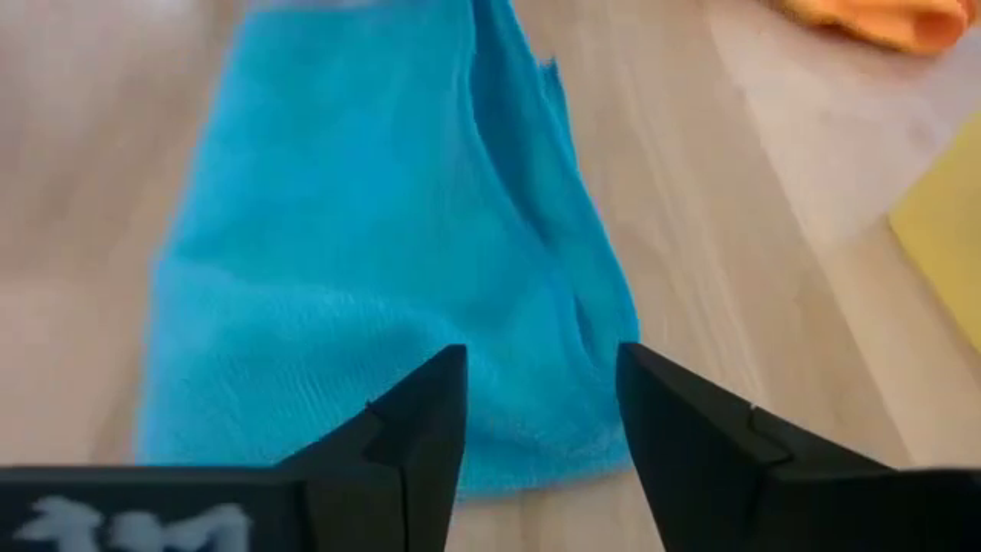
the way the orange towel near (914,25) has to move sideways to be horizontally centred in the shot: left.
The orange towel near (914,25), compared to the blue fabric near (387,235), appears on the right side in the image.
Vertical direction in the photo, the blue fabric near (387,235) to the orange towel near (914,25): up.
